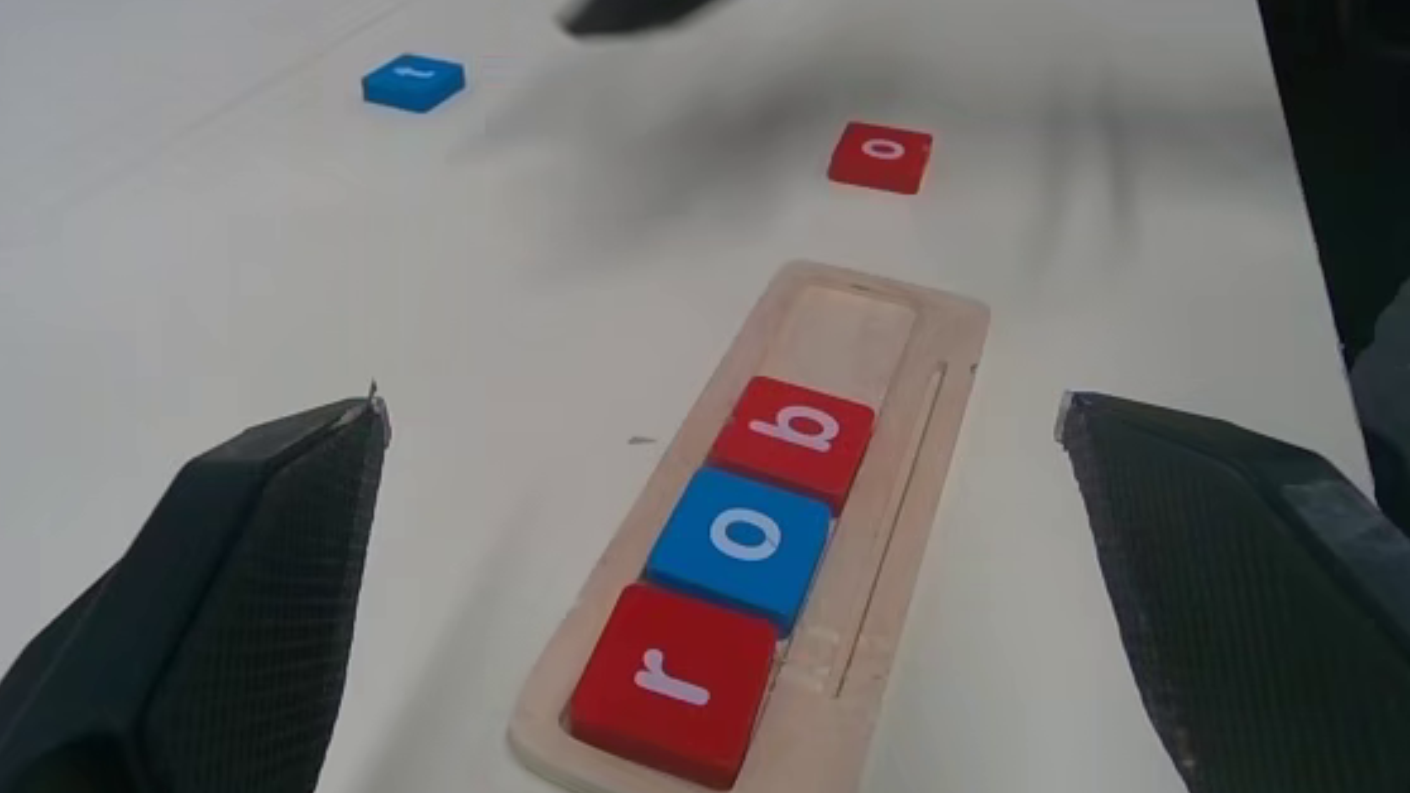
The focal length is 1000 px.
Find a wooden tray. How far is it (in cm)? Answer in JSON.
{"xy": [890, 347], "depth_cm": 25.7}
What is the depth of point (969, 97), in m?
0.390
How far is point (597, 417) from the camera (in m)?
0.242
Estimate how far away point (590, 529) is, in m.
0.213
